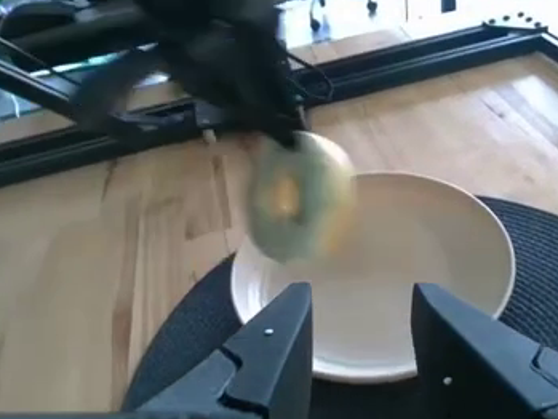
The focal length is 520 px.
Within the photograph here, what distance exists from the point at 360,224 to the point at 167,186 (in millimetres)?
222

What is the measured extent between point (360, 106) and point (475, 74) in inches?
5.75

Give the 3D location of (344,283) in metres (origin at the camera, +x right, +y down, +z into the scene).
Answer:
(0.050, 0.056, 0.386)

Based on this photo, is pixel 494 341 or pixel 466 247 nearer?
pixel 494 341

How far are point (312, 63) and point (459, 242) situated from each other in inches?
14.56

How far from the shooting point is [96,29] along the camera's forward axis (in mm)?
829

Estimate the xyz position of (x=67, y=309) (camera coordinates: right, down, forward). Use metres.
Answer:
(-0.171, 0.082, 0.436)

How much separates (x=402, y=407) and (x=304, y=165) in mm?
156

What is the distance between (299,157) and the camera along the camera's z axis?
30.8cm

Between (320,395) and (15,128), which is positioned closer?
(320,395)

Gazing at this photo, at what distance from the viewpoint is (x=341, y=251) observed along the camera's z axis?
0.410 meters

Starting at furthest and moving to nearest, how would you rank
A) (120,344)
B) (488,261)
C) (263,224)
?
(120,344) → (488,261) → (263,224)

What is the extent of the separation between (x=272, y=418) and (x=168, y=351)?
0.332 meters

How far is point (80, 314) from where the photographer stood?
0.428 meters

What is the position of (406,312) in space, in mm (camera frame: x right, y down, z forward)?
(89, 71, 352)

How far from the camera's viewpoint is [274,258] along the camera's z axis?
31.5 centimetres

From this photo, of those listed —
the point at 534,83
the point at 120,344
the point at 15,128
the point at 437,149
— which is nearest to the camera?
the point at 120,344

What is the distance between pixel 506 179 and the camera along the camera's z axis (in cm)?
44.7

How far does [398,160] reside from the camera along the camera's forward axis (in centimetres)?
50.1

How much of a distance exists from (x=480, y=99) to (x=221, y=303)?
364mm

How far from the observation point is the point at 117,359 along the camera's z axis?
1.260ft

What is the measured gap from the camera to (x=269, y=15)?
0.283 meters

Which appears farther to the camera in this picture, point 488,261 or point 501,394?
point 488,261
